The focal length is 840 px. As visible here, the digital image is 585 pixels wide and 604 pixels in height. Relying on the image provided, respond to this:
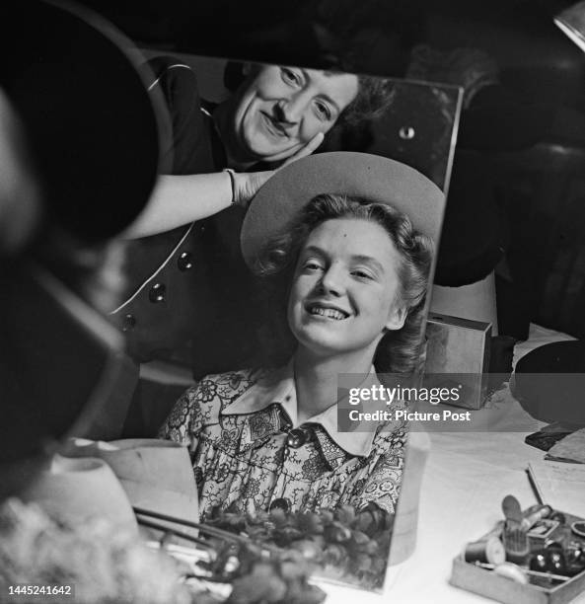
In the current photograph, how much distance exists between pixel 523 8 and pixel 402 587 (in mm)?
965

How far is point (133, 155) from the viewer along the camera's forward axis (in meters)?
1.30

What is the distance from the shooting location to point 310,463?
1322 millimetres

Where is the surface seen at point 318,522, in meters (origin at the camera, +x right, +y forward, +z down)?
(0.04, 1.32, 0.35)

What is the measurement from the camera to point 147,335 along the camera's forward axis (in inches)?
53.2

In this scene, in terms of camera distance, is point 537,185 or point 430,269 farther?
point 537,185

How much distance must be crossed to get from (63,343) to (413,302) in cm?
58

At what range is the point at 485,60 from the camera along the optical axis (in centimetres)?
138

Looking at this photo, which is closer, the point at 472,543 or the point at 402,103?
the point at 402,103

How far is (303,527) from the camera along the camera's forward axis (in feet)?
4.36

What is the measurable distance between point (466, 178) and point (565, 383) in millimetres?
547

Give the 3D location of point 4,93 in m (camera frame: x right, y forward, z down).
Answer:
(-0.45, 1.32, -0.33)

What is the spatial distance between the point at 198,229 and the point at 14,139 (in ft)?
1.08

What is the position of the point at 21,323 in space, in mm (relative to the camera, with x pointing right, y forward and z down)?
(-449, 1383, 35)

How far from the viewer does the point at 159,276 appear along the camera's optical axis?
52.4 inches

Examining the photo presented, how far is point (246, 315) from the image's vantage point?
1.31 m

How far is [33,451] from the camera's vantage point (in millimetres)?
1384

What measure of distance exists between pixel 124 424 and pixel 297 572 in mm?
371

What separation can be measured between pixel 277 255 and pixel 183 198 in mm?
169

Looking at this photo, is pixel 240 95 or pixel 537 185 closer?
pixel 240 95

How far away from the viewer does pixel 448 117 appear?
1.19 m
